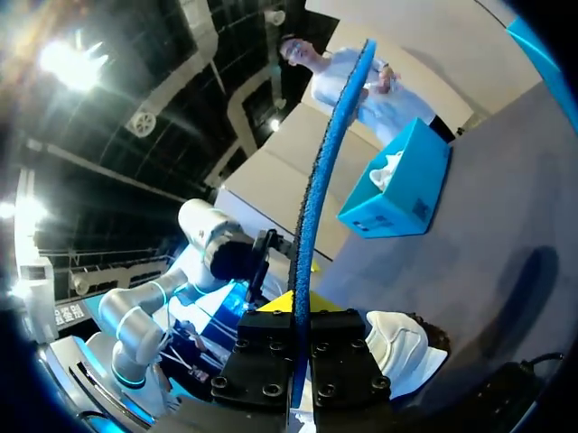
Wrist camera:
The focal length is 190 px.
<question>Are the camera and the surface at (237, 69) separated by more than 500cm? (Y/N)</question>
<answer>N.</answer>
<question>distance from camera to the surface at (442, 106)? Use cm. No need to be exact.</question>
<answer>About 74cm.</answer>
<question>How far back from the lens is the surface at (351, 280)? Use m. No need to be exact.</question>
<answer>About 0.59m.</answer>
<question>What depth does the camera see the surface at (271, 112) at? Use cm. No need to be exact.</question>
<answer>About 454cm.</answer>
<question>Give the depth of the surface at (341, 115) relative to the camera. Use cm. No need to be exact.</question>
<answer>About 7cm.</answer>
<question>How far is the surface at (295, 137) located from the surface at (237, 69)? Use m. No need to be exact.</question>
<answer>About 2.71m.</answer>
